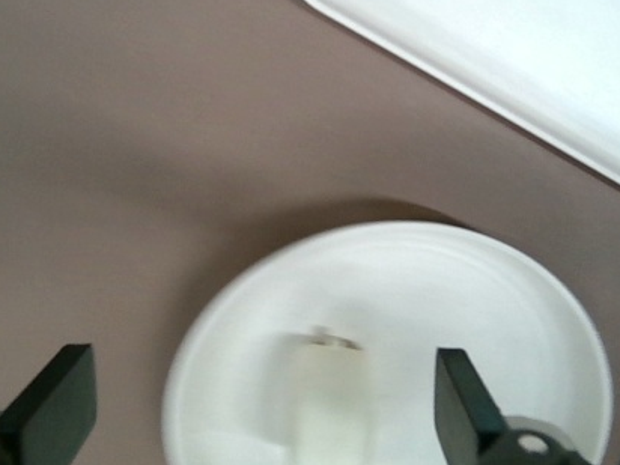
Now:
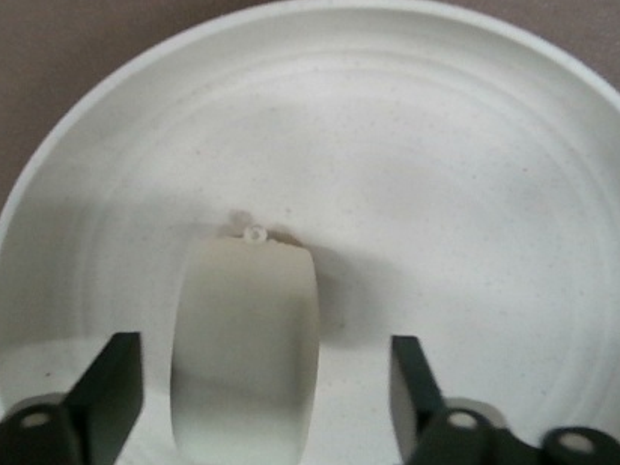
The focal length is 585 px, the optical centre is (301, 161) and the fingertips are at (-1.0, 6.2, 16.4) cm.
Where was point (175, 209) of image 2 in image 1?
[278, 325]
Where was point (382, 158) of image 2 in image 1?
[412, 297]
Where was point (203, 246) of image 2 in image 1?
[297, 348]
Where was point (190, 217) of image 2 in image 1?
[287, 329]
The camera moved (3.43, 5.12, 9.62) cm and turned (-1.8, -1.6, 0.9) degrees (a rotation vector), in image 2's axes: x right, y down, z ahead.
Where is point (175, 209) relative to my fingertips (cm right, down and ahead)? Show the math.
Match in image 1: (278, 325)
Lens distortion: small
Corrected for the turn = (278, 325) rotated by (1.8, 1.6, -0.9) degrees = (297, 305)
Shift in x = 297 - 175 = 122 px
Pixels from centre = 297 - 301 = -4 px
Depth = (focal length · move right - pixels from centre · move ahead) / shift = (585 · 3.43 - (-4) · 9.62) / 122 = (2006.55 - (-38.48)) / 122 = 2045.03 / 122 = 16.8 cm
Right of the camera = (x - centre x) · depth / focal length = (175 - 301) · 16.8 / 585 = -3.6 cm
Down from the camera = (y - centre y) · depth / focal length = (209 - 161) · 16.8 / 585 = 1.4 cm
Offset = (right, down, depth) - fingertips = (-3.6, 1.4, 16.8) - (-1.0, 6.2, 16.4) = (-2.6, -4.8, 0.4) cm
Would the fingertips close on that exact spot? no
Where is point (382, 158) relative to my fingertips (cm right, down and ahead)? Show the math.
Match in image 1: (412, 297)
Lens distortion: small
Corrected for the turn = (412, 297) rotated by (1.8, 1.6, -0.9) degrees = (430, 277)
Shift in y = 277 - 158 = 119 px
Pixels from centre = 277 - 161 = 116 px
Depth = (focal length · move down - pixels from centre · move ahead) / shift = (585 · 5.12 - 116 · 9.62) / 119 = (2995.2 - 1115.92) / 119 = 1879.28 / 119 = 15.8 cm
Right of the camera = (x - centre x) · depth / focal length = (382 - 301) · 15.8 / 585 = 2.2 cm
Down from the camera = (y - centre y) · depth / focal length = (158 - 161) · 15.8 / 585 = -0.1 cm
Offset = (right, down, depth) - fingertips = (2.2, -0.1, 15.8) - (-1.0, 6.2, 16.4) = (3.2, -6.3, -0.6) cm
Would the fingertips close on that exact spot? no
